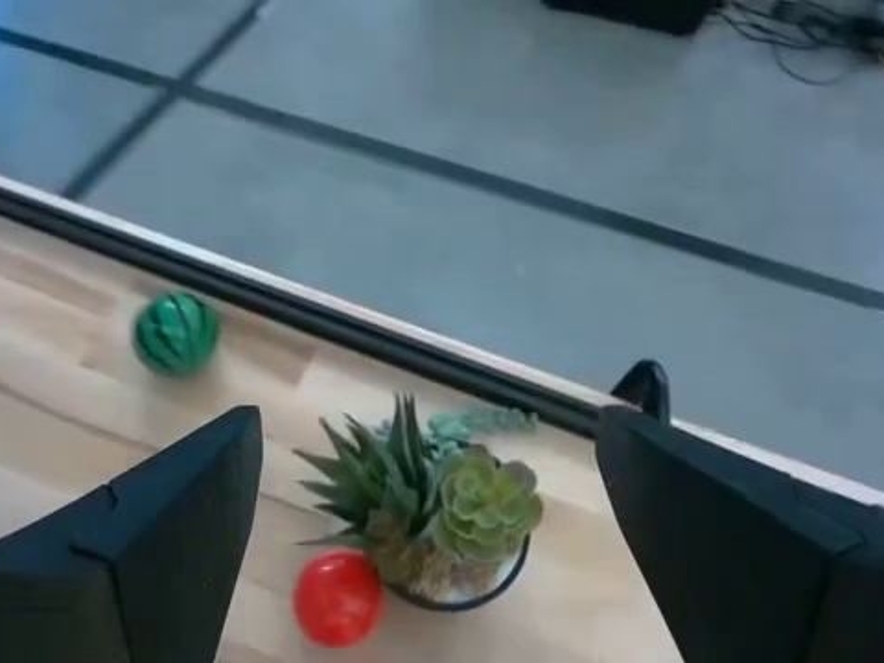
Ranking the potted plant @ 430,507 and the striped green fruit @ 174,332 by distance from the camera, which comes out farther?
The striped green fruit lies farther out.
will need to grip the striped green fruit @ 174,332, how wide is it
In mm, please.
58 mm
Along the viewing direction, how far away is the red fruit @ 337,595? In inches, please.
It's 13.7 in away.
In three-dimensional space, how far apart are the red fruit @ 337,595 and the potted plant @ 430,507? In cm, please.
Looks like 7.9 cm.
